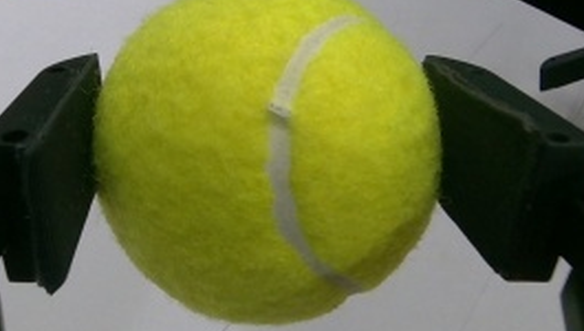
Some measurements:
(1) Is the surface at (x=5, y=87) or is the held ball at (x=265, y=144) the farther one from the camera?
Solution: The surface at (x=5, y=87)
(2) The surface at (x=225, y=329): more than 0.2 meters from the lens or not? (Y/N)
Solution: Y
